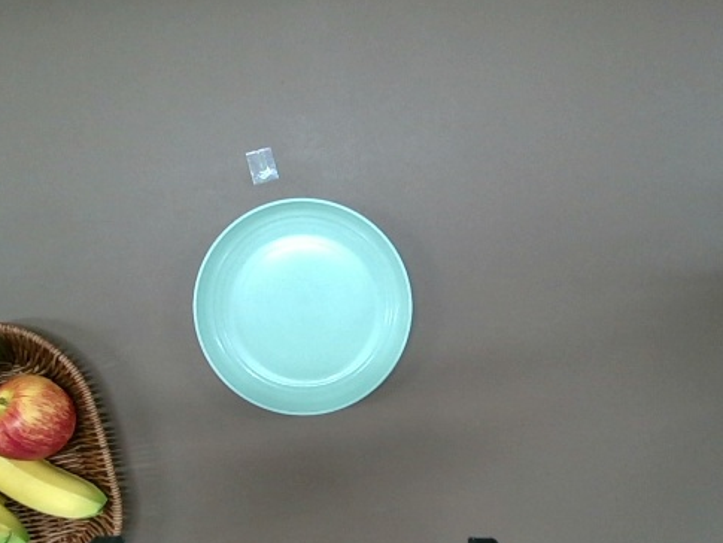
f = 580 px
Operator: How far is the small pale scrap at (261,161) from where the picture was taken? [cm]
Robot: Around 53.2 cm.
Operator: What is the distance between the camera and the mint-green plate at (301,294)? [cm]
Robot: Around 54.2 cm.
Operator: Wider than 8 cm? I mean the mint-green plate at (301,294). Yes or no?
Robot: Yes.
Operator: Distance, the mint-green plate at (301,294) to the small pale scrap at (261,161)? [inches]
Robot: Around 5.0 in.
